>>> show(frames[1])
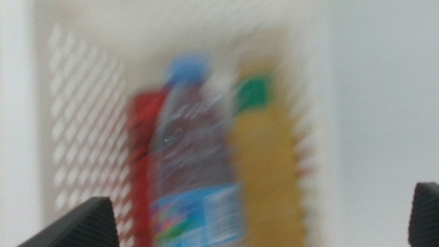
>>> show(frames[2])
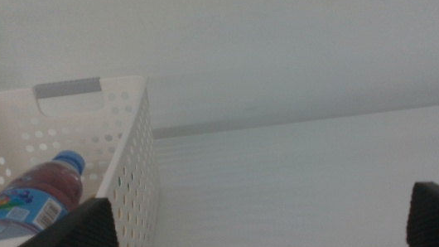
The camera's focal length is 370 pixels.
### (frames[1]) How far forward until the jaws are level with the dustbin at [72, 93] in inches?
6.3

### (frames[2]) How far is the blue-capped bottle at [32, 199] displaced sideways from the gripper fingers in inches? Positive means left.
6.7

